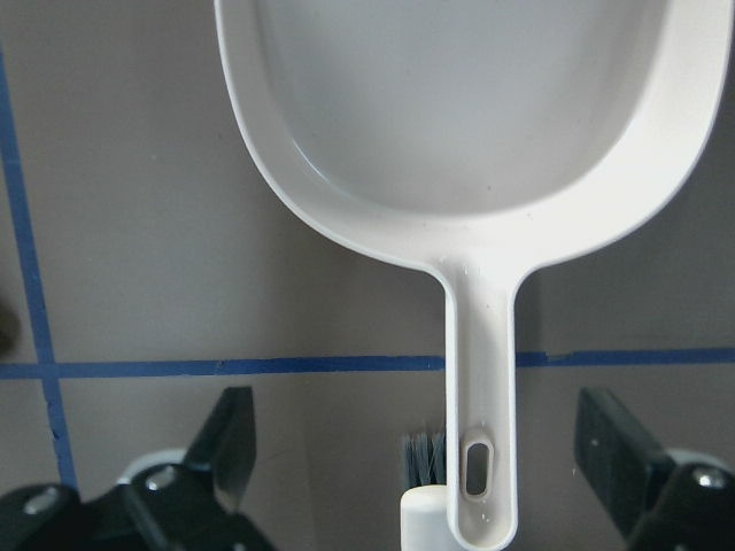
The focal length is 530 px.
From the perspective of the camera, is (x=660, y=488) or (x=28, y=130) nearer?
(x=660, y=488)

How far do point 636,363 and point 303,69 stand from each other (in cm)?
25.1

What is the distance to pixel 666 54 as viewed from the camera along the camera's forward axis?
258 millimetres

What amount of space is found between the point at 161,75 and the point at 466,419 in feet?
0.734

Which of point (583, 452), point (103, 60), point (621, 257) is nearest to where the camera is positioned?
point (583, 452)

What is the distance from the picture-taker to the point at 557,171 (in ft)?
0.929

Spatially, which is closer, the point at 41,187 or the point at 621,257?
the point at 41,187

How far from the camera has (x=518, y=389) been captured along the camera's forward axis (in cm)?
31.8

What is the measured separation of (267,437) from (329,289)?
9.8cm

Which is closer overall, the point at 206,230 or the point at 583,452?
the point at 583,452

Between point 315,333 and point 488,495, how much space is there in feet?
0.421

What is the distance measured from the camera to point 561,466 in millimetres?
328

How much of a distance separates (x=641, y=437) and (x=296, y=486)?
257 mm

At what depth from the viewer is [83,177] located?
27.8 centimetres

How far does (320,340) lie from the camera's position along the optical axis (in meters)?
0.308

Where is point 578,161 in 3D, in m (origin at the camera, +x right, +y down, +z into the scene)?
(0.109, -0.060, 0.282)

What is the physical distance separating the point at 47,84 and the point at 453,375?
24.6cm

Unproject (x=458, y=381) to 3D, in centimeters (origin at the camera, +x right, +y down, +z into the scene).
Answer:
(3.9, 4.8, 23.7)

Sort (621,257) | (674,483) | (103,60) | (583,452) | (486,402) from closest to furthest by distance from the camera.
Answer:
(674,483)
(583,452)
(486,402)
(103,60)
(621,257)

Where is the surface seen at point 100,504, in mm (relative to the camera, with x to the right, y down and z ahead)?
(-49, 41, 95)

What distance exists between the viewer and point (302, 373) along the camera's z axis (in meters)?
0.312

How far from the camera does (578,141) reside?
280 mm

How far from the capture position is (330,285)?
0.990ft
